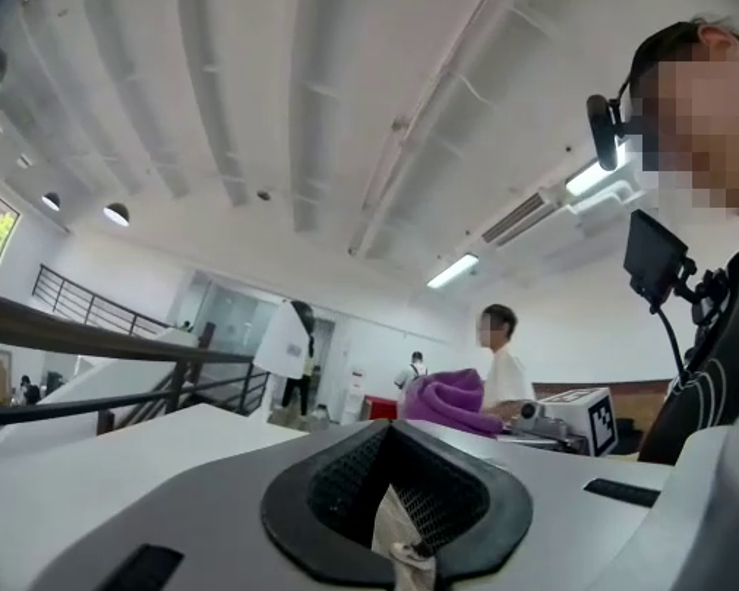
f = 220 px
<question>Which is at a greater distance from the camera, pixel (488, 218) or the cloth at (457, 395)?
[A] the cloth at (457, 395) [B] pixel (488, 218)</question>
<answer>B</answer>
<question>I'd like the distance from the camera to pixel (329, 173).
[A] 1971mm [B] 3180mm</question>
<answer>B</answer>
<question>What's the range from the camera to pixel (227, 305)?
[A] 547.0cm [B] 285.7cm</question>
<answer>A</answer>
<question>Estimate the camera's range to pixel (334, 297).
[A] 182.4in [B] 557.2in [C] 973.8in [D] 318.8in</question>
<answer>A</answer>
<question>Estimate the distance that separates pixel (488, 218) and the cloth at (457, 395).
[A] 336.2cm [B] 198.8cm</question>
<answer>A</answer>
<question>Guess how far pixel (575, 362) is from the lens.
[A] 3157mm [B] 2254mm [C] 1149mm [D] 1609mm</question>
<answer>B</answer>
